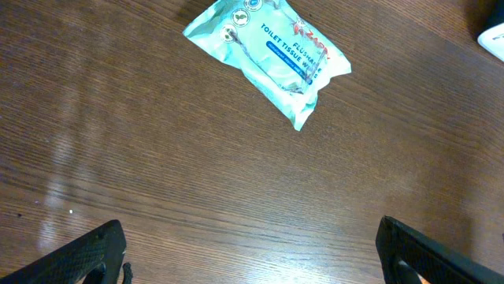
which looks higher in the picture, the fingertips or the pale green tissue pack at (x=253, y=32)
The pale green tissue pack at (x=253, y=32) is higher in the picture.
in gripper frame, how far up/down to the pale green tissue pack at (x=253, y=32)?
For the arm to point straight at the pale green tissue pack at (x=253, y=32), its up/down shift in the gripper's own frame is 61 millimeters up.
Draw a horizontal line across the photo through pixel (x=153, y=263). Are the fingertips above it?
Yes.
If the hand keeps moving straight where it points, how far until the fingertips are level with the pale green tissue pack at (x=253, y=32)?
The forward distance from the fingertips along the approach axis to the pale green tissue pack at (x=253, y=32) is 142 millimeters.
